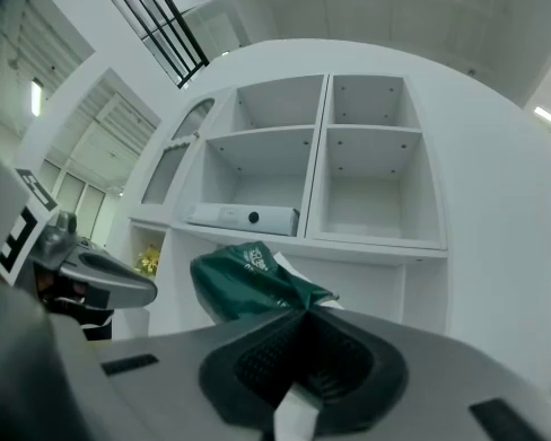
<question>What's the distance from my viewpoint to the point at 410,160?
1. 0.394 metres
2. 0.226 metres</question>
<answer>1</answer>
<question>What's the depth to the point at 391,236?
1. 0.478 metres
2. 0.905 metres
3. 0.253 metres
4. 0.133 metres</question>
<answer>1</answer>
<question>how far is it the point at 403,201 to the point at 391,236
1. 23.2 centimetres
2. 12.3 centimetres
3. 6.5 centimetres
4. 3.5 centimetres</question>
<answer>2</answer>
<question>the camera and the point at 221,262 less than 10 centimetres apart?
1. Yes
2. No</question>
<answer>2</answer>
